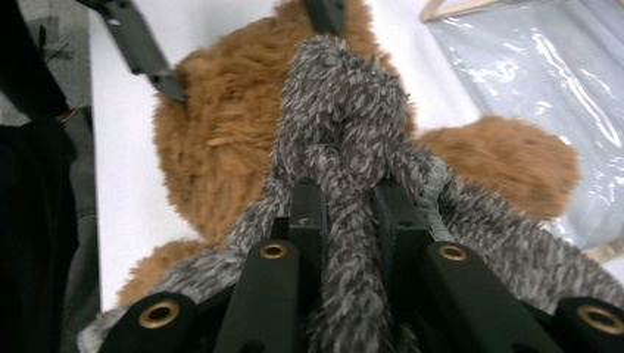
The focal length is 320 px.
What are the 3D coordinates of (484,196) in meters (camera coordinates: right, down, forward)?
(0.054, 0.006, 0.100)

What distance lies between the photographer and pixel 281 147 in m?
0.100

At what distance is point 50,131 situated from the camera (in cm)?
34.8

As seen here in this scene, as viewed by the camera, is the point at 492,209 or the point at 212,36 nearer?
the point at 492,209

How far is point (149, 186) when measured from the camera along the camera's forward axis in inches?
9.01

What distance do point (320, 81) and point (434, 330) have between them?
71 millimetres

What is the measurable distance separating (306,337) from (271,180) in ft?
0.162

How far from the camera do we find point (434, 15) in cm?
30.3

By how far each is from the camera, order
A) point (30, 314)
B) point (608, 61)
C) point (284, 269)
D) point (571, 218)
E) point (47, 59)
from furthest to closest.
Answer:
point (47, 59) → point (608, 61) → point (30, 314) → point (571, 218) → point (284, 269)

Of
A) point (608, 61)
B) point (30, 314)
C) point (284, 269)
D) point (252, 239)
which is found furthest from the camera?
point (608, 61)

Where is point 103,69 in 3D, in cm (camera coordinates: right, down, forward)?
(-17.9, -9.2, 27.3)

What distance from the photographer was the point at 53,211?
0.284m

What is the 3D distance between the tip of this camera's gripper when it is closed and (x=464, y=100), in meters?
0.209

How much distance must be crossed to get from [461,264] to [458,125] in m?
0.221

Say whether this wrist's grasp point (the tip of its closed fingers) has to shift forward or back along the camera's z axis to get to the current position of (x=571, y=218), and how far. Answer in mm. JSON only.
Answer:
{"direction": "forward", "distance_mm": 113}

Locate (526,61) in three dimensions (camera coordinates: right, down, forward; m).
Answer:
(0.195, -0.105, 0.289)

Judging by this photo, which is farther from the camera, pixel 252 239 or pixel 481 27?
pixel 481 27

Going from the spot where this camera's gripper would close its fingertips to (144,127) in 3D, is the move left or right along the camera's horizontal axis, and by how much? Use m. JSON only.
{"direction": "left", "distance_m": 0.140}

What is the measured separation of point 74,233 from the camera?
0.284m

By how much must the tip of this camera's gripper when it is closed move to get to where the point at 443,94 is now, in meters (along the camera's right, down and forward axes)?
(0.103, -0.076, 0.158)

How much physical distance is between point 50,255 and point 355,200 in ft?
0.985

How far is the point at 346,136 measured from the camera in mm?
97

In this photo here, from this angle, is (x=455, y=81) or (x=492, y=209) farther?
(x=455, y=81)

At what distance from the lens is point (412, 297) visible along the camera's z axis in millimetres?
74

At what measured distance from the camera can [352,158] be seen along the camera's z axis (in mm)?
94

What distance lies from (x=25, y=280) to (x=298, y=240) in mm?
295

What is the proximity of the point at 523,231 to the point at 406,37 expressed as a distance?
0.253 meters
